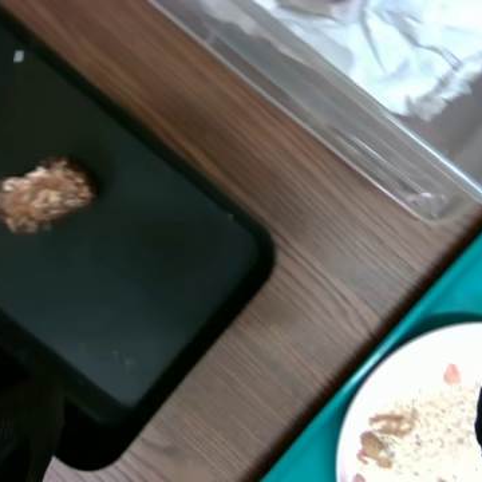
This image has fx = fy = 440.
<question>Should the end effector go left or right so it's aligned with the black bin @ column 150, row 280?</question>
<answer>Left</answer>
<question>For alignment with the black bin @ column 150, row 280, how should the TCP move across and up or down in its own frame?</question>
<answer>Left by 8.3 cm, then down by 8.2 cm</answer>
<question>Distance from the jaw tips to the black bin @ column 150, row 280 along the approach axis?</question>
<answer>Approx. 18.5 cm</answer>
